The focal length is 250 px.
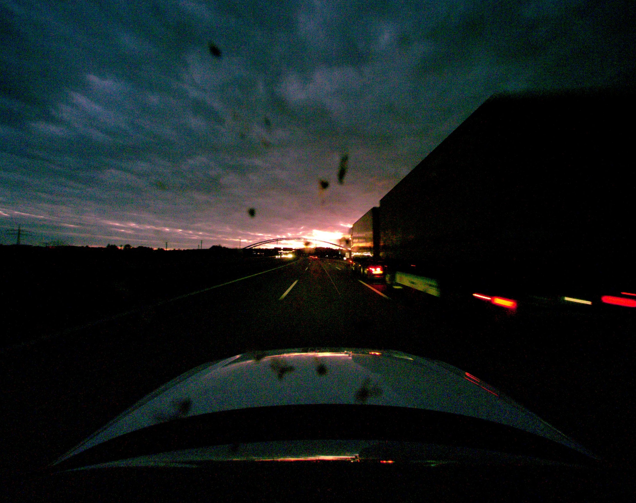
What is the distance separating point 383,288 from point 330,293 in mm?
2753

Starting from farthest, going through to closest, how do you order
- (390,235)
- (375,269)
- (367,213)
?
1. (367,213)
2. (375,269)
3. (390,235)

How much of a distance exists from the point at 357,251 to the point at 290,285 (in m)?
6.79

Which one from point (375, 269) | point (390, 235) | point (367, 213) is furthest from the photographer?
point (367, 213)

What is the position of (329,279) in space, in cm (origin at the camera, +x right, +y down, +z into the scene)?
(74, 174, 1585)

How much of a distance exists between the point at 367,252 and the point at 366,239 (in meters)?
0.76

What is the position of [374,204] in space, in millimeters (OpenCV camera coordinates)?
(2763, -2257, 12198)

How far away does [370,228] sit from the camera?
13.4m

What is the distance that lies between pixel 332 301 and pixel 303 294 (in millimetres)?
1829

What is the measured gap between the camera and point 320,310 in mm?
6812

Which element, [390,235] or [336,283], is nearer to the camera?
[390,235]

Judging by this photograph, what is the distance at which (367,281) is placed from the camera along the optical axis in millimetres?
13833

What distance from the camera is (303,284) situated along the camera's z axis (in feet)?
43.5

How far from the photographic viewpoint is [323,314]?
6.41m

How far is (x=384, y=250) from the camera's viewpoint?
11.8 metres

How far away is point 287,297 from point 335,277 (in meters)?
8.41

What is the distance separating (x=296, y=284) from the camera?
43.4ft

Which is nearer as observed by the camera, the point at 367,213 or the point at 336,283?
the point at 336,283

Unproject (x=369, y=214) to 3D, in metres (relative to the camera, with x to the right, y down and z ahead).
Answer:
(2.80, -1.99, 13.54)

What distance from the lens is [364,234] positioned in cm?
1508

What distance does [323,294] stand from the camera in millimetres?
9608

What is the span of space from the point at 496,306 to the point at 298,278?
13.3 m
